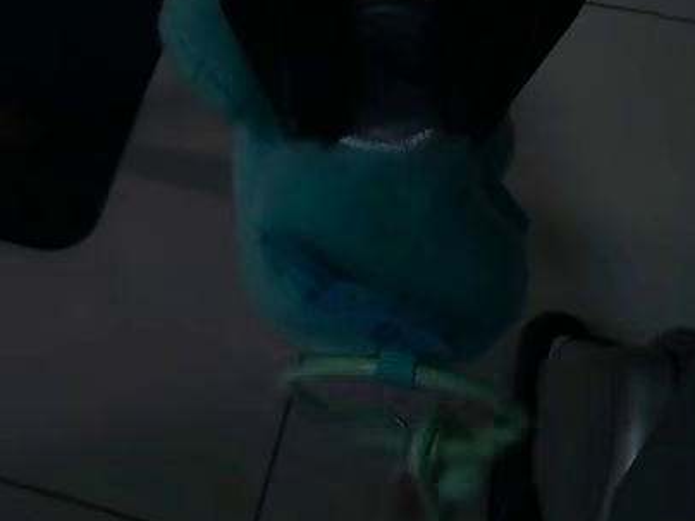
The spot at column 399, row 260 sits 9.9 centimeters from the camera.
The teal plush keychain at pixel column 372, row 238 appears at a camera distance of 9.7 centimeters.
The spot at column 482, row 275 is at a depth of 10.4 centimeters.
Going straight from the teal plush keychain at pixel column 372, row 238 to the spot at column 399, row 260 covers 0.5 centimeters.
